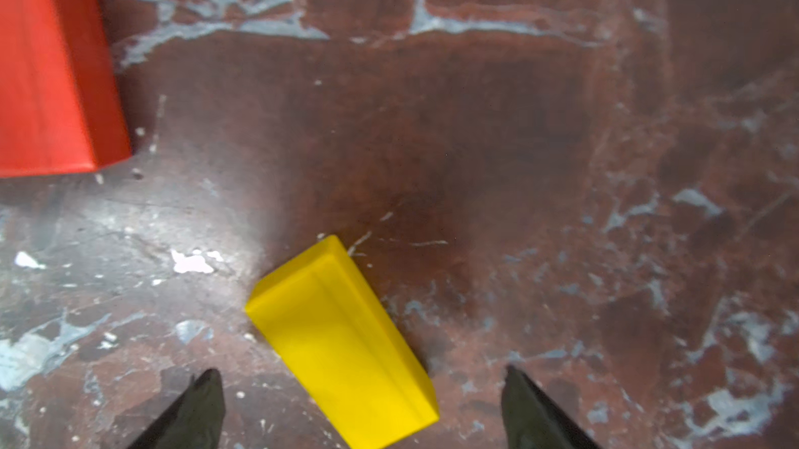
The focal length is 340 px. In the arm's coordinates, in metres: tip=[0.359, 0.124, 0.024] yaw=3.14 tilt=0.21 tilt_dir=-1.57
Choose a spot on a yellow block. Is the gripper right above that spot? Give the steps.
Yellow block: at (343, 345)
Where the gripper would land: (363, 376)
Error right in the picture ≈ -0.006 m
Error up in the picture ≈ 0.010 m
Picture right, in the arm's axes = (cos(yaw), sin(yaw)) = (cos(3.14), sin(3.14)) = (-1.000, 0.002)
Picture up, in the arm's axes = (-sin(yaw), cos(yaw)) = (-0.002, -1.000)
Move = error right · picture right + error up · picture up = -0.006 · (-1.000, 0.002) + 0.010 · (-0.002, -1.000) = (0.006, -0.010) m
Target = tip + move = (0.359, 0.124) + (0.006, -0.010) = (0.365, 0.114) m
Distance to move = √(0.006² + (-0.010)²) = 0.012 m
Lined up (within 0.02 m)? 0.012 < 0.02, so yes
